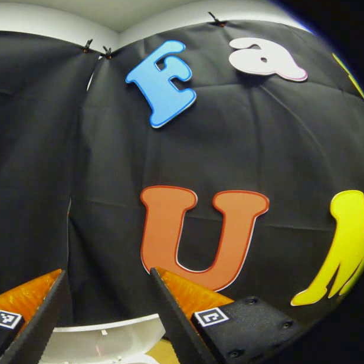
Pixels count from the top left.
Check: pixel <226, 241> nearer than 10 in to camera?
no

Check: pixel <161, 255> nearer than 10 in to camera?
no

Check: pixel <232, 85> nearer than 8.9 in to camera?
no

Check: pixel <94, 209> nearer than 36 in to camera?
yes

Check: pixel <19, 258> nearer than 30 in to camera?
yes

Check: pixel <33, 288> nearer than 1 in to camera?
no

